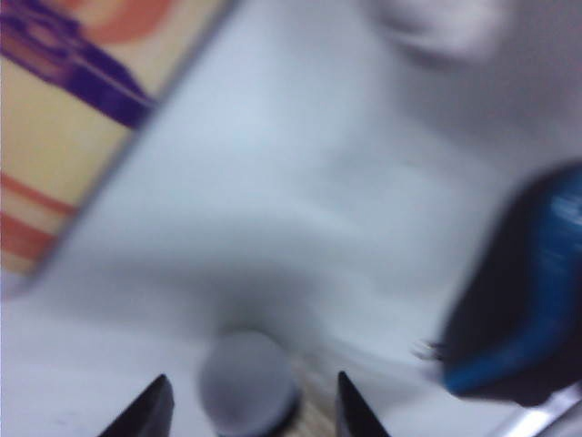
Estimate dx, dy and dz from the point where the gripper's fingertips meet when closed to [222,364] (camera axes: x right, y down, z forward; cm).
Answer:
(-1.3, 0.7, 2.9)

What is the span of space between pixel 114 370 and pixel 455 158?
0.118m

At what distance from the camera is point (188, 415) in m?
0.147

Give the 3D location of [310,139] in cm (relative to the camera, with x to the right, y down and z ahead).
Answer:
(0.3, -1.9, 10.0)

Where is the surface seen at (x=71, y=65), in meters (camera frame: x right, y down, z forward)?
(-0.041, -0.027, 0.075)

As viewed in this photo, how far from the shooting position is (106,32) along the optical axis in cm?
7.4

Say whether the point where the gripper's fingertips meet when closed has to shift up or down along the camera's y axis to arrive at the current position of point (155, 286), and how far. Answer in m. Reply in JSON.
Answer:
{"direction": "up", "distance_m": 0.019}

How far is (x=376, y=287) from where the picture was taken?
136mm

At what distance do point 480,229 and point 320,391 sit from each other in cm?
8.5

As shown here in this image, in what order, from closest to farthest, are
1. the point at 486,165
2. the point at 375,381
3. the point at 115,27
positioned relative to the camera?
the point at 115,27, the point at 486,165, the point at 375,381

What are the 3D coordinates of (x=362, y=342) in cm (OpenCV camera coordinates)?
(2.4, 4.6, 15.1)

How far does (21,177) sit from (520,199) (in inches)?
4.93

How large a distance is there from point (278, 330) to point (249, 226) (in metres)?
0.044

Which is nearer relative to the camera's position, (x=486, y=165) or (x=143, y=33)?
(x=143, y=33)

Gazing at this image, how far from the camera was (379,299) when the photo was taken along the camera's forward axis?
140mm

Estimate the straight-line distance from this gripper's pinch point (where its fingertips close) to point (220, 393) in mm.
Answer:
31

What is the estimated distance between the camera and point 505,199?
0.415ft

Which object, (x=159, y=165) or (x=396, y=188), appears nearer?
(x=159, y=165)

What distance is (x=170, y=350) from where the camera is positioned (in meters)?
0.127

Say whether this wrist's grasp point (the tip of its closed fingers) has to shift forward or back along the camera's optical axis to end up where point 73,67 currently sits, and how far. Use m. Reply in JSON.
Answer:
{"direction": "back", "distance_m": 0.021}

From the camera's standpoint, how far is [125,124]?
8.4 centimetres

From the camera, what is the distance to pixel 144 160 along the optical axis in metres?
0.092

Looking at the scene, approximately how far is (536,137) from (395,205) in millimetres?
45

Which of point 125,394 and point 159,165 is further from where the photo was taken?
point 125,394

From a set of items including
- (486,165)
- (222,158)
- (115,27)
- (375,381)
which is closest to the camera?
(115,27)

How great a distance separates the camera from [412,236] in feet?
0.419

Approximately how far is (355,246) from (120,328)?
2.80 inches
